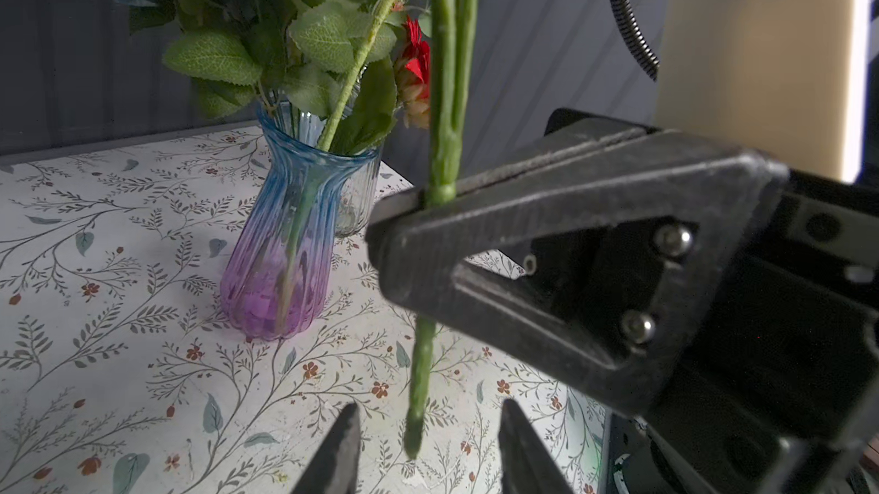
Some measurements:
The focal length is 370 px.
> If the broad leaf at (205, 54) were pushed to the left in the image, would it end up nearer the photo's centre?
No.
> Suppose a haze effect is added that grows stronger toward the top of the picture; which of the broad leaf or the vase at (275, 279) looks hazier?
The broad leaf.
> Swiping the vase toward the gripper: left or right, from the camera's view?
Right.
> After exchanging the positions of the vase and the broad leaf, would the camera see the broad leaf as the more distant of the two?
Yes.
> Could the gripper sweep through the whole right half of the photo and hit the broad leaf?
No.
